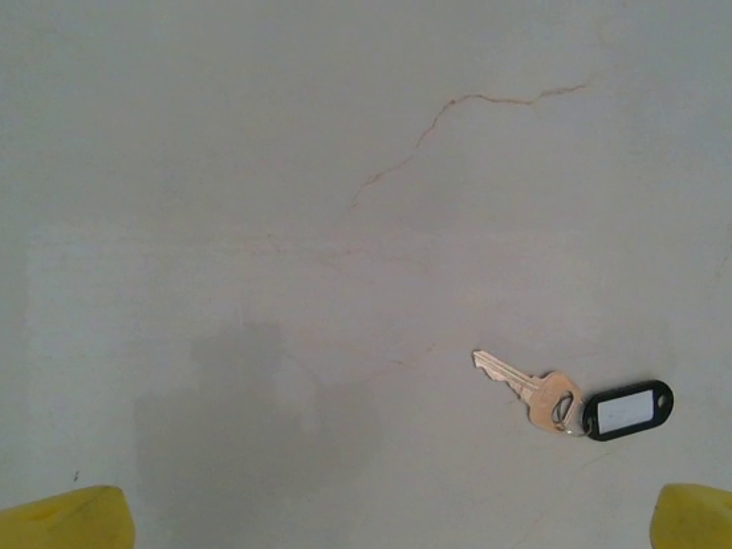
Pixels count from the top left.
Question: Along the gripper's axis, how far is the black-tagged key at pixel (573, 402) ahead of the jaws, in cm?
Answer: Roughly 11.7 cm ahead of the tips.

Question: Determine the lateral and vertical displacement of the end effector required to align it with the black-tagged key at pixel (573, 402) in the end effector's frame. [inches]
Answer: Go 3.1 in right and 2.3 in down.

